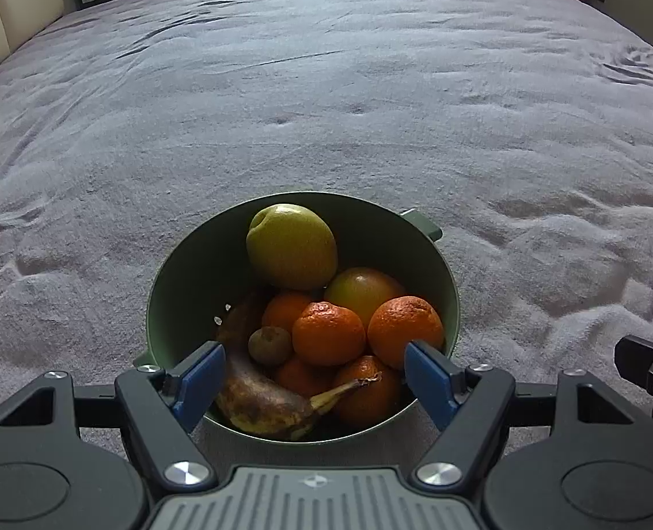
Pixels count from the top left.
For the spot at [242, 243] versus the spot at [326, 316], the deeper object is the spot at [242, 243].
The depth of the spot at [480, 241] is 37.4 centimeters.
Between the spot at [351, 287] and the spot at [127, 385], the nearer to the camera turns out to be the spot at [127, 385].
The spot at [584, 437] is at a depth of 6.5 centimeters.
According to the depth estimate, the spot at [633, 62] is 69.7 centimeters from the camera.
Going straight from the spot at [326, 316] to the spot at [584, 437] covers 19.1 centimeters.
